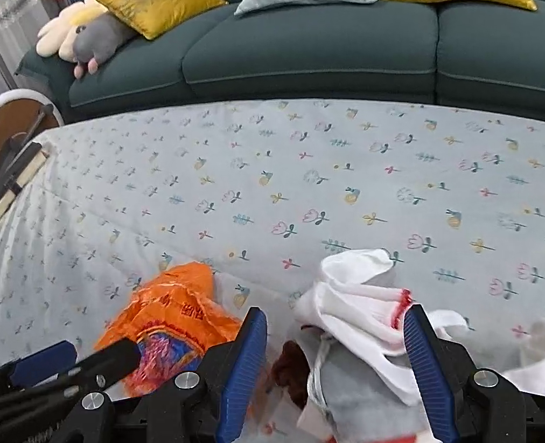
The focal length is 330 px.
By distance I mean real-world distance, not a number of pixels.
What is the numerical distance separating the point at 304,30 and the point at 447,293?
2.422ft

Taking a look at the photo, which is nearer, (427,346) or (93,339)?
(427,346)

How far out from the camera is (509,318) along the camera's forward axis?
0.633 feet

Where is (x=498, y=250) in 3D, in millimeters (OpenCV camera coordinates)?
(183, 23, 227)

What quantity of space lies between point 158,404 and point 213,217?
27.4cm

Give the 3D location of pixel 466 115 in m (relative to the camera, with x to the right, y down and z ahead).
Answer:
(0.224, -0.130, 0.334)

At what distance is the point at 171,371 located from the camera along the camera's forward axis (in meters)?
0.205

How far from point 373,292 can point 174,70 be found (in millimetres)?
960

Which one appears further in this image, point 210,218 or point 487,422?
point 210,218

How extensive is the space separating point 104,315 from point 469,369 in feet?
1.084

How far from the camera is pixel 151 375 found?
0.203 meters

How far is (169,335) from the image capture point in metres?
0.216

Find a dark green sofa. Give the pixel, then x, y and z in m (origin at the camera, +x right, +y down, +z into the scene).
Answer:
(333,49), at (0.128, -0.406, 0.704)

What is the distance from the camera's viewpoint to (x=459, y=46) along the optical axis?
581 mm

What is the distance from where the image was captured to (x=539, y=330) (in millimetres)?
149

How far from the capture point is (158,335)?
21.2 centimetres

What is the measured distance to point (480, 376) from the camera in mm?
68

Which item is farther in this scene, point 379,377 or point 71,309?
point 71,309
